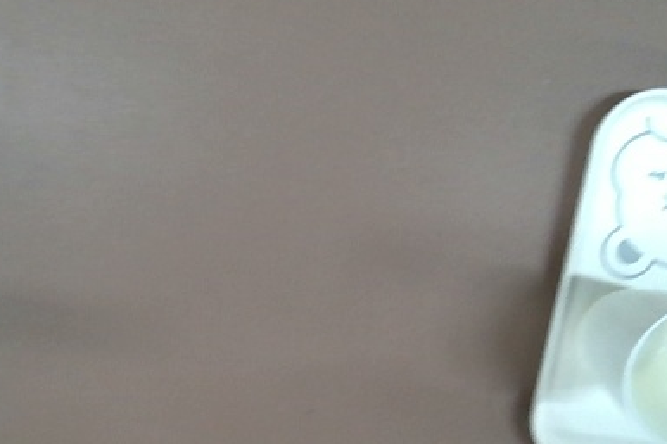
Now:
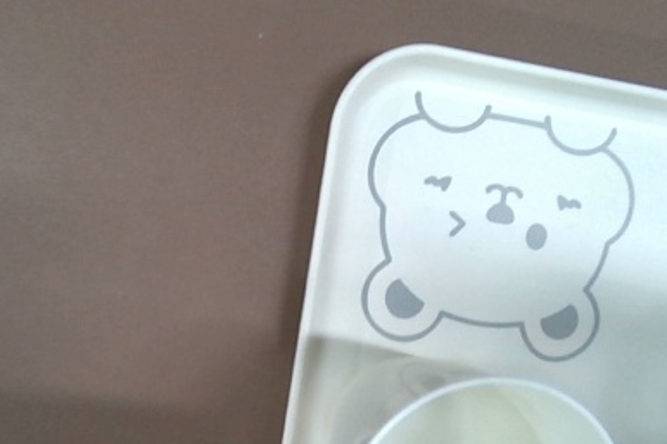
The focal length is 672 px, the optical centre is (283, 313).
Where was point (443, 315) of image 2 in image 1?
[654, 262]
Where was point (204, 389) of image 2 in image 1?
[496, 309]
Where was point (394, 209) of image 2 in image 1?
[627, 193]
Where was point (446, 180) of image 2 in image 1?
[663, 174]
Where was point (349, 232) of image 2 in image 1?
[597, 209]
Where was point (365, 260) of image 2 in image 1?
[605, 226]
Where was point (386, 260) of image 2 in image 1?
[619, 226]
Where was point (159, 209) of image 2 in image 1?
[475, 195]
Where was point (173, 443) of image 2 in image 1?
[474, 343]
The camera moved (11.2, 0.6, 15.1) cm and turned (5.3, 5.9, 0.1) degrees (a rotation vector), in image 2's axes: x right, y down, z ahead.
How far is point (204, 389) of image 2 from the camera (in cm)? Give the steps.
Same point in image 1: (496, 309)
Lens distortion: small
With the camera's turn undone = (496, 309) rotated by (-5.3, -5.9, -0.1) degrees = (423, 370)
Shift in x = 423 - 204 = 219 px
Pixels from centre = 423 - 283 = 140 px
Depth = (focal length * move right - pixels from centre * move ahead) / shift = (672 * 11.2 - 140 * 15.1) / 219 = (7526.4 - 2114) / 219 = 5412.4 / 219 = 24.7 cm
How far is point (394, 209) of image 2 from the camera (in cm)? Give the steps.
Same point in image 1: (627, 193)
Lens distortion: small
With the camera's turn undone = (627, 193) rotated by (-5.3, -5.9, -0.1) degrees = (540, 260)
Shift in x = 540 - 394 = 146 px
Pixels from centre = 540 - 283 = 257 px
Depth = (focal length * move right - pixels from centre * move ahead) / shift = (672 * 11.2 - 257 * 15.1) / 146 = (7526.4 - 3880.7) / 146 = 3645.7 / 146 = 25.0 cm
